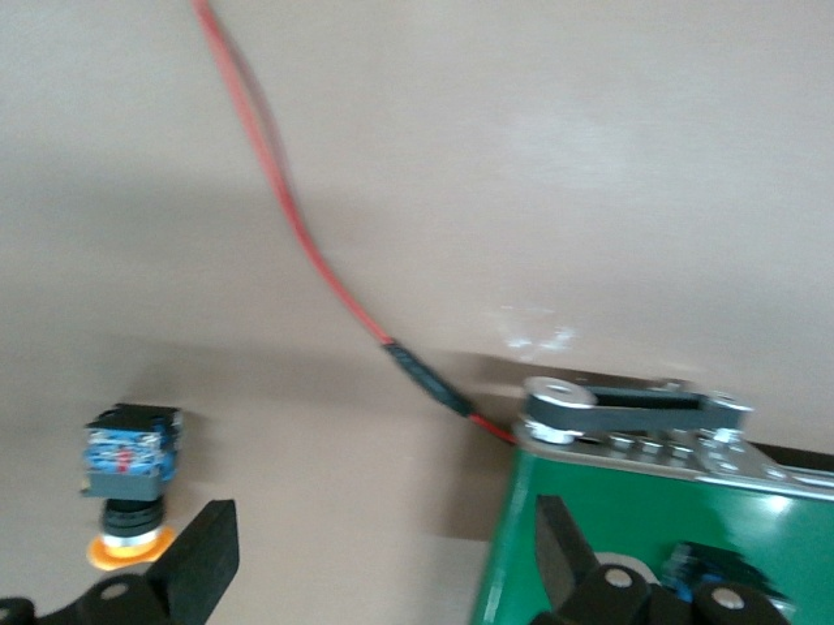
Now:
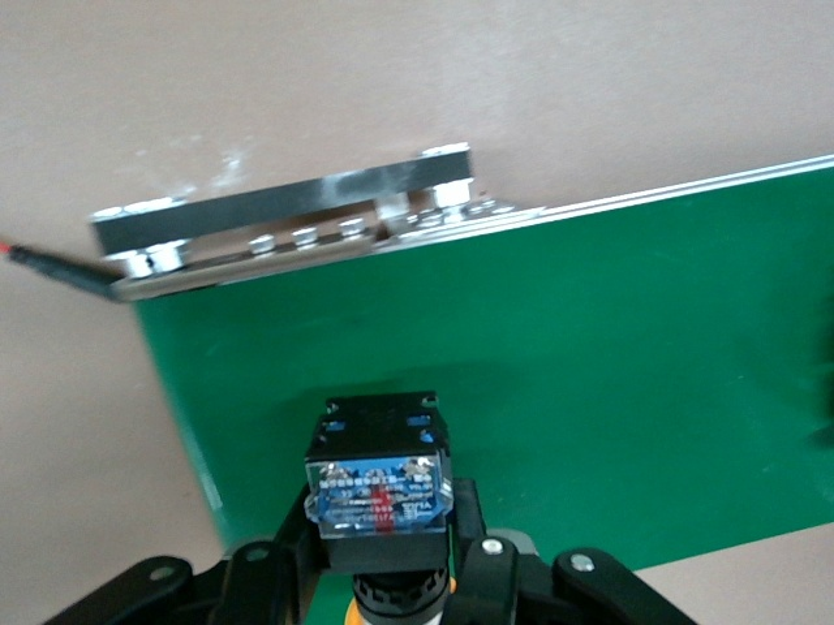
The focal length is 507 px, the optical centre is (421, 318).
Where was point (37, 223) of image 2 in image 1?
[409, 326]
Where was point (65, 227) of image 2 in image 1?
[426, 335]
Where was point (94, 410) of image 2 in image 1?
[366, 465]
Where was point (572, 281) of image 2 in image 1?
[802, 538]
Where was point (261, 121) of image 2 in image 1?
[597, 317]
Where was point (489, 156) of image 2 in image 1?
[730, 394]
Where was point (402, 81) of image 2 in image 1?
[701, 326]
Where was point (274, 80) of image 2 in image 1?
[620, 295]
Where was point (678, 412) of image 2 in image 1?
out of view
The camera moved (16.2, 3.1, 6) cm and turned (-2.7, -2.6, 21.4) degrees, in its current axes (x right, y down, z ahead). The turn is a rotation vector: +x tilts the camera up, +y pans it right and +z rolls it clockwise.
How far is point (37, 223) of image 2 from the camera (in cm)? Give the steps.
In image 1: (409, 326)
Lens distortion: small
With the camera's turn undone = (409, 326) rotated by (2.7, 2.6, -21.4) degrees = (431, 302)
Shift in x = 431 - 37 = 394 px
Pixels from centre = 431 - 421 = 10 px
Depth = (focal length * move right - pixels from centre * move ahead) / shift = (507 * 16.2 - 10 * 6) / 394 = (8213.4 - 60) / 394 = 8153.4 / 394 = 20.7 cm
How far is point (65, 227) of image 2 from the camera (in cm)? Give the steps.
In image 1: (426, 335)
Lens distortion: small
With the camera's turn undone = (426, 335) rotated by (2.7, 2.6, -21.4) degrees = (450, 304)
Shift in x = 450 - 65 = 385 px
Pixels from centre = 450 - 421 = 29 px
Depth = (focal length * move right - pixels from centre * move ahead) / shift = (507 * 16.2 - 29 * 6) / 385 = (8213.4 - 174) / 385 = 8039.4 / 385 = 20.9 cm
